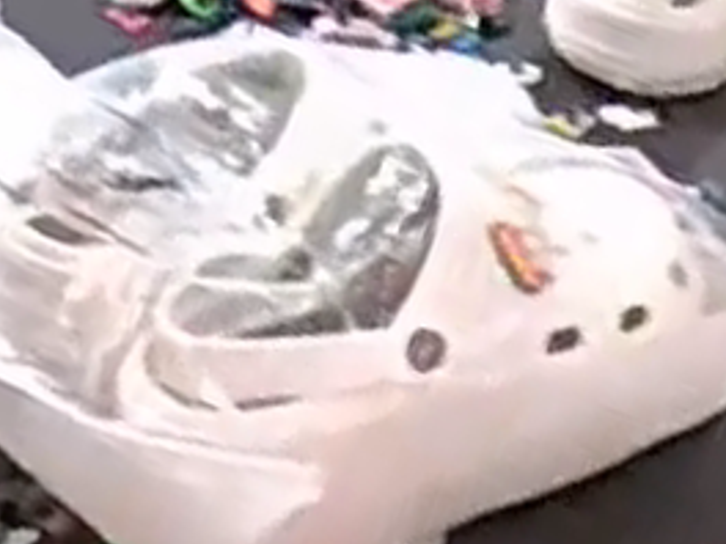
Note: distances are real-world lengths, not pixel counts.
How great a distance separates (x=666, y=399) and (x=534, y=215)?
3.40 inches

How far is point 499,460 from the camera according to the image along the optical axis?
0.721 meters

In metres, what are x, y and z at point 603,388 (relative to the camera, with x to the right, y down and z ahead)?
(0.089, 0.043, 0.732)

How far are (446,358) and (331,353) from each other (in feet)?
0.154

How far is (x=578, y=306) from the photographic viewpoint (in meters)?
0.722

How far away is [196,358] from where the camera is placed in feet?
2.102

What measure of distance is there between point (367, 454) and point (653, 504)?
0.133 meters

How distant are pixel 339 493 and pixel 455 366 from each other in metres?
0.059

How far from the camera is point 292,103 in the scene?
76.8 centimetres

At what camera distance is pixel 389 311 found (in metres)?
0.681

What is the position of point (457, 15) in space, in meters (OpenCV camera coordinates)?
(0.054, -0.146, 1.122)

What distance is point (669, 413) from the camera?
2.469 ft

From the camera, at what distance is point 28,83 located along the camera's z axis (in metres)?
1.020

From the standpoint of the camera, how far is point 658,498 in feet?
2.490

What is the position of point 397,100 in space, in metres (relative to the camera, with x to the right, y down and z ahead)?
(0.014, -0.068, 0.790)

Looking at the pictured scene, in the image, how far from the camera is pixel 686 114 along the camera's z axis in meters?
1.050
